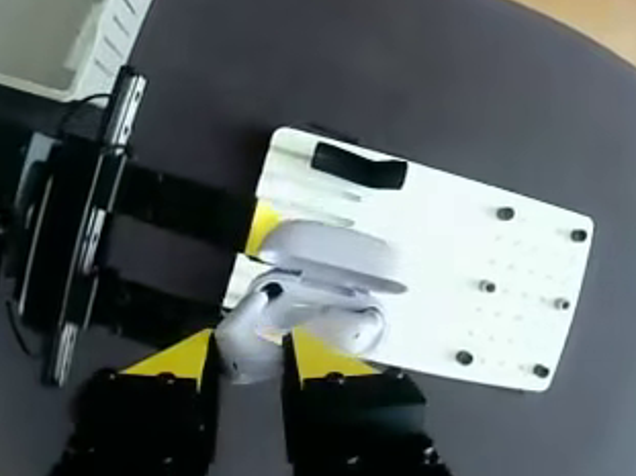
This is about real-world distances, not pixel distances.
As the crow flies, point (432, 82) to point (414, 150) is 62 mm.
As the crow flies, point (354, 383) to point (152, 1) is 387 mm.
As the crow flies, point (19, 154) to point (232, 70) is 250 mm.
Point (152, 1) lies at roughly 337 mm from the camera.
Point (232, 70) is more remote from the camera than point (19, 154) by 220 mm.
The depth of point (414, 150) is 341 mm.
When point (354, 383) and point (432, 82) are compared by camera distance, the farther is point (432, 82).
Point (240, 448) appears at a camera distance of 340 mm.
